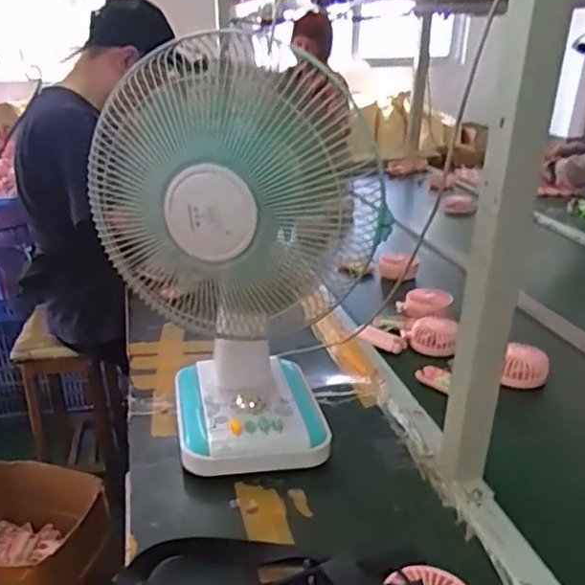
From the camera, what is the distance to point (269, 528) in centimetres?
68.4

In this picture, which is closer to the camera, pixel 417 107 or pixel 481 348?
pixel 481 348

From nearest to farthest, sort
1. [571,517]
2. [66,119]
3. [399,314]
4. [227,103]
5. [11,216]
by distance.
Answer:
[227,103], [571,517], [399,314], [66,119], [11,216]

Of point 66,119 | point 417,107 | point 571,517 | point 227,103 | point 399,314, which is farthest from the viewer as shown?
point 417,107

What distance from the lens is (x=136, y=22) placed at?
131.7cm

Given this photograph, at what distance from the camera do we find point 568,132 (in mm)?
1942

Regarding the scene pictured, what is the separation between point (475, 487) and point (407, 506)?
88 millimetres

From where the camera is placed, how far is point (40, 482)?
1.377 m

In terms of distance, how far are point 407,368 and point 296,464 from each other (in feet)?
1.168

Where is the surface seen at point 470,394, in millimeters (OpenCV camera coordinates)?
(214, 126, 738)

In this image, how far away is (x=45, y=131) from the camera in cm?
130.3

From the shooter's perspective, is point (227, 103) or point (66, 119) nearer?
point (227, 103)

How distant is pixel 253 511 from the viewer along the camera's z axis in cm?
69.7

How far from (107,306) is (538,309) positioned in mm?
912

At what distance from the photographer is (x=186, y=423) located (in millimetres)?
799

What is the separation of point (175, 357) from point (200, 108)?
0.524 meters

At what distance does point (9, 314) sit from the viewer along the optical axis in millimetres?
1877

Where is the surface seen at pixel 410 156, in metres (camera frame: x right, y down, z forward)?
(0.405, -0.469, 2.187)

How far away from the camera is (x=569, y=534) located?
80.2cm

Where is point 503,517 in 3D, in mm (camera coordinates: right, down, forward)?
(242, 261, 695)

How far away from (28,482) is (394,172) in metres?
1.553

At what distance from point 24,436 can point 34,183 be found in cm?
106.1
